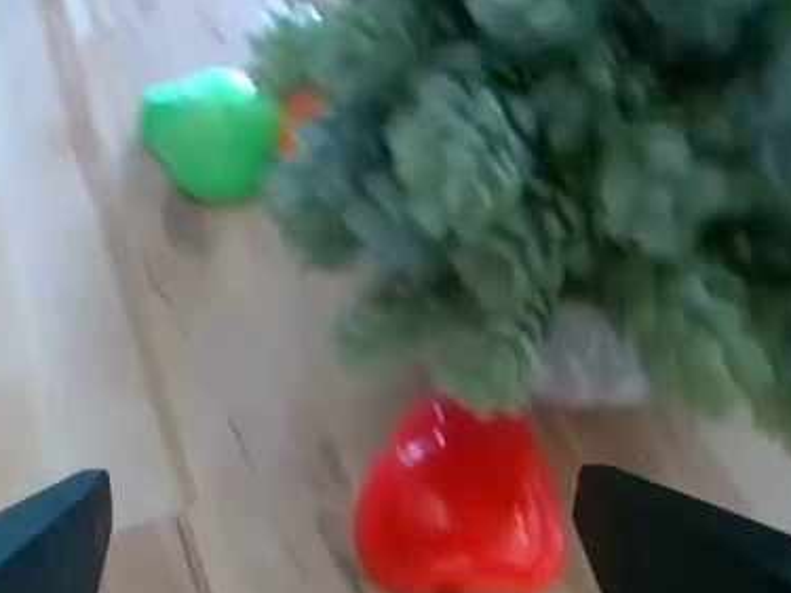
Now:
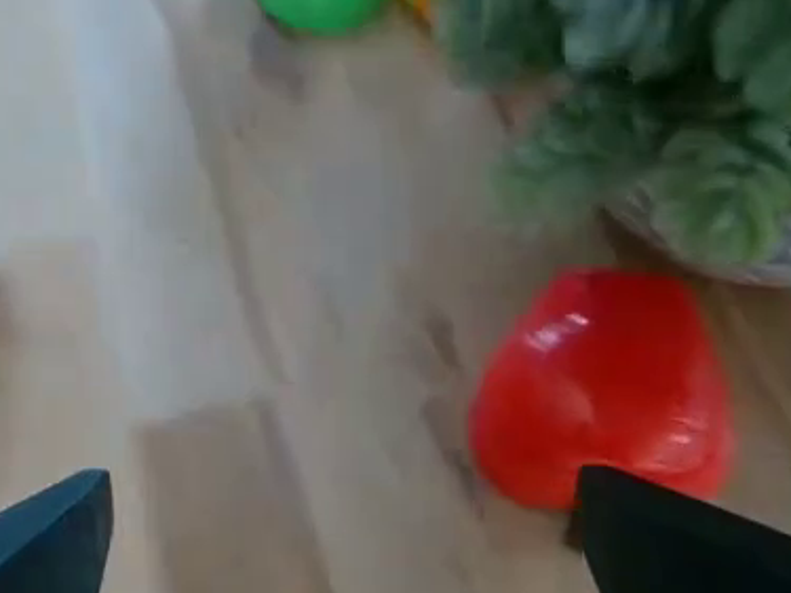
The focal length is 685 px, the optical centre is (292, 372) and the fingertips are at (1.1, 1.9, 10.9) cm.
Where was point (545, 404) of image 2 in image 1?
[413, 513]
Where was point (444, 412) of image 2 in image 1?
[334, 524]
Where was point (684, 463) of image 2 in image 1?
[525, 561]
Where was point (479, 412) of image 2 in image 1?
[361, 520]
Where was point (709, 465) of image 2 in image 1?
[544, 563]
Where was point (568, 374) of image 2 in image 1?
[429, 487]
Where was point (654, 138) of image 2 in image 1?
[440, 318]
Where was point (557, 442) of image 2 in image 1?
[424, 544]
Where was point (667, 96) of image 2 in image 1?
[445, 289]
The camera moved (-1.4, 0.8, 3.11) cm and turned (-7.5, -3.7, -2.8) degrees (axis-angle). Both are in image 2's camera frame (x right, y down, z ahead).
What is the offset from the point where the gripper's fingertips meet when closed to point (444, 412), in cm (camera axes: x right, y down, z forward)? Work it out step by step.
Same point in image 1: (334, 524)
Lens distortion: small
Corrected for the turn = (334, 524) rotated by (7.5, 3.7, 2.8) degrees = (372, 436)
Disparity in x = 372 − 444 = -72 px
Pixels from centre = 372 − 292 = 80 px
Depth = (focal length × move right − pixels from centre × move ahead) ÷ disparity = (685 × (-1.4) − 80 × 3.11) ÷ (-72) = (-959 − 248.8) ÷ (-72) = -1207.8 ÷ (-72) = 16.8 cm
Right of the camera = (x − centre x) × depth ÷ focal length = (444 − 292) × 16.8 ÷ 685 = 3.7 cm
Down from the camera = (y − centre y) × depth ÷ focal length = (412 − 372) × 16.8 ÷ 685 = 1.0 cm
From the fingertips = (right, down, depth) − fingertips = (3.7, 1.0, 16.8) − (1.1, 1.9, 10.9) = (2.6, -0.9, 5.9) cm
Is that point where the fingertips would close? no
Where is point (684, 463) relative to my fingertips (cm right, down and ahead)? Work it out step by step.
Same point in image 1: (525, 561)
Lens distortion: small
Corrected for the turn = (525, 561) rotated by (7.5, 3.7, 2.8) degrees = (561, 483)
Disparity in x = 561 − 684 = -123 px
Pixels from centre = 561 − 292 = 269 px
Depth = (focal length × move right − pixels from centre × move ahead) ÷ disparity = (685 × (-1.4) − 269 × 3.11) ÷ (-123) = (-959 − 836.59) ÷ (-123) = -1795.59 ÷ (-123) = 14.6 cm
Right of the camera = (x − centre x) × depth ÷ focal length = (684 − 292) × 14.6 ÷ 685 = 8.4 cm
Down from the camera = (y − centre y) × depth ÷ focal length = (463 − 372) × 14.6 ÷ 685 = 1.9 cm
From the fingertips = (right, down, depth) − fingertips = (8.4, 1.9, 14.6) − (1.1, 1.9, 10.9) = (7.3, 0.0, 3.7) cm
Is that point where the fingertips would close? no
